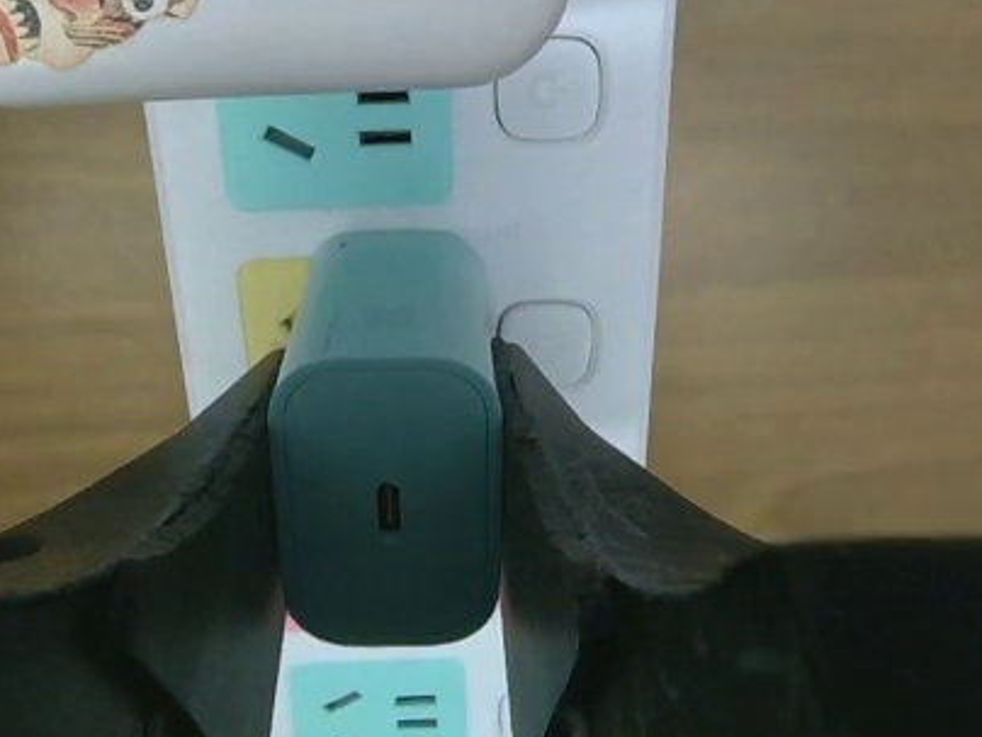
If I'm looking through this camera, how far away is the white socket strip at (557,144)? Measure in inches. Roughly is fine. Just the number.

6

will need to grip the teal plug at (385,412), how wide is it
Measure in inches. Roughly is fine. Just the number.

1

How far is the teal plug at (385,412) from the white socket strip at (557,144)? Measure in inches. Roughly is fine. Just the number.

2

Whats the length of the teal plug at (385,412)
Measure in inches. Roughly is fine. Just the number.

2

Can you tell how far the teal plug at (385,412) is from the camera? Measure in inches. Roughly is fine. Just the number.

4

